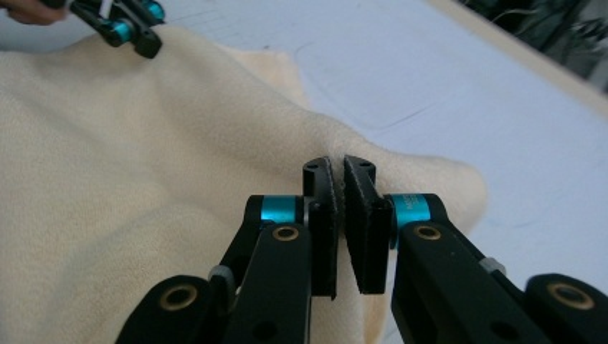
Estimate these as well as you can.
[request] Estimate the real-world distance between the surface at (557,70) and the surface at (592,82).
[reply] Around 137.7 cm.
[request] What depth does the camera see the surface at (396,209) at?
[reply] Around 8.3 cm.
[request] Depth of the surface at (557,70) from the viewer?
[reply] Around 36.0 cm.
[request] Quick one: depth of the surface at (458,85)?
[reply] Around 33.3 cm.
